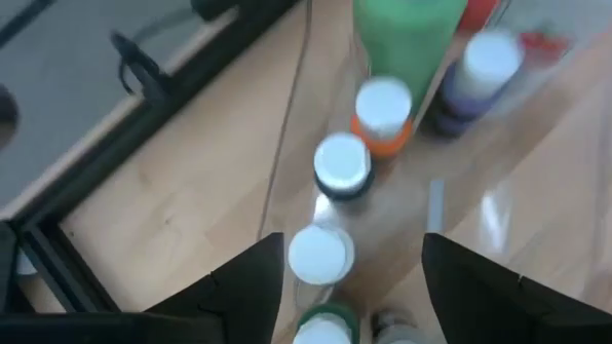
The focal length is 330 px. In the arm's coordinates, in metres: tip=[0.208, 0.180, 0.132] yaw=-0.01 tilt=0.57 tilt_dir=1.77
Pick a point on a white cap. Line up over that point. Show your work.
White cap: at (320, 253)
Spot straight below the gripper: (370, 252)
Offset right in the image ≈ -0.021 m
Offset up in the image ≈ -0.001 m
Image right, in the arm's axes = (cos(yaw), sin(yaw)) = (cos(-0.01), sin(-0.01)) = (1.000, -0.010)
Image up, in the arm's axes = (-sin(yaw), cos(yaw)) = (0.010, 1.000)
Move = offset right × image right + offset up × image up = -0.021 × (1.000, -0.010) + (-0.001) × (0.010, 1.000) = (-0.021, -0.001) m
Target = tip + move = (0.208, 0.180) + (-0.021, -0.001) = (0.187, 0.179) m
Length of the move = √((-0.021)² + (-0.001)²) = 0.021 m
Lined up to begin with (within 0.02 m)? 0.021 ≥ 0.02, so no
